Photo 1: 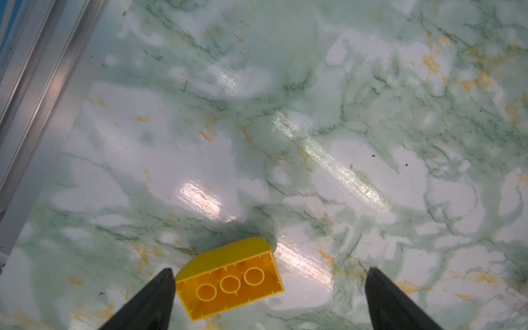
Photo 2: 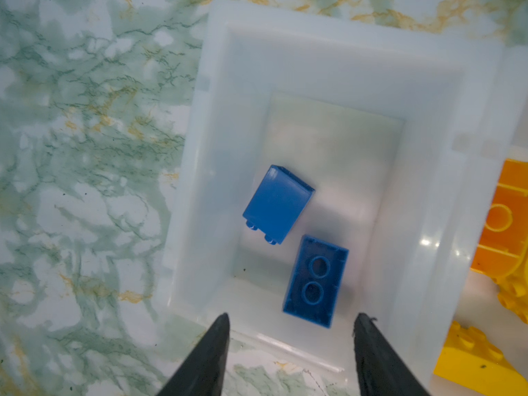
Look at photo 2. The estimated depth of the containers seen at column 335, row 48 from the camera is 9.3 cm.
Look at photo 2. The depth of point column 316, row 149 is 17.0 cm.
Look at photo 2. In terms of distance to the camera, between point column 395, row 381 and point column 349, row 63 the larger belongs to point column 349, row 63.
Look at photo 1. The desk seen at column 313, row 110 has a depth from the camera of 13.5 cm.
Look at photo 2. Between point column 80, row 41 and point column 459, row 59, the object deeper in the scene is point column 80, row 41.
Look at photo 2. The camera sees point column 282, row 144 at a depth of 17.8 cm.
